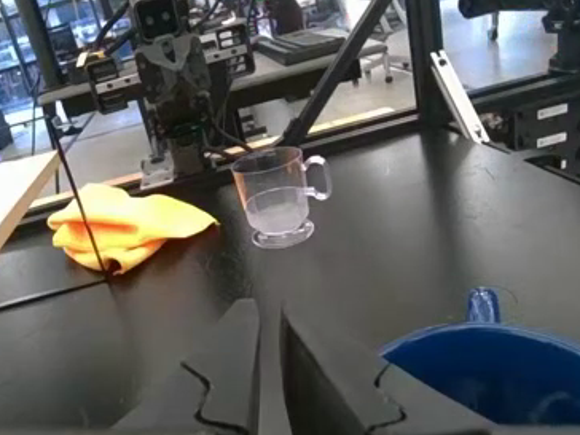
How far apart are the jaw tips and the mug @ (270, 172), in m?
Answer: About 0.401 m straight-line.
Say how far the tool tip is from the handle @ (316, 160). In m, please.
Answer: Around 0.412 m, I'd say.
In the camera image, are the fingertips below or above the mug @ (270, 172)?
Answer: The fingertips appear below the mug @ (270, 172) in the camera image.
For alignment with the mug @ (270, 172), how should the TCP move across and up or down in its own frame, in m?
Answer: Shift 0.034 m right and 0.057 m down.
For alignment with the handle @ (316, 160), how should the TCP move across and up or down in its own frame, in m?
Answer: Move 0.080 m right and 0.046 m down.
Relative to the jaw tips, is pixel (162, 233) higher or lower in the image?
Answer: Pixel (162, 233) is higher in the image.
